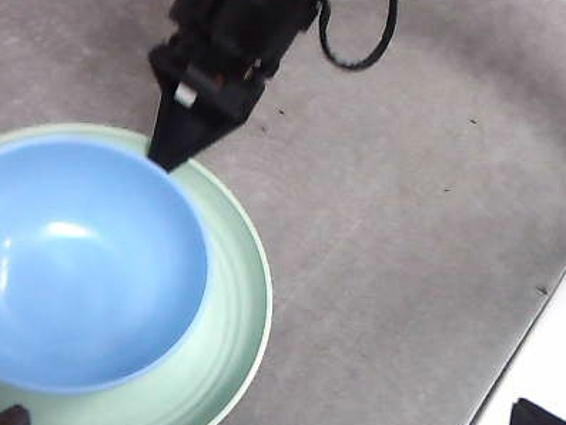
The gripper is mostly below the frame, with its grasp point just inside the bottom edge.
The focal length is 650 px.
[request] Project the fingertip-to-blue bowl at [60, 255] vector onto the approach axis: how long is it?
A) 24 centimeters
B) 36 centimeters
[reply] A
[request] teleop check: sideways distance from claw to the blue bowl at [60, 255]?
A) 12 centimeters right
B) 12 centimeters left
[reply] B
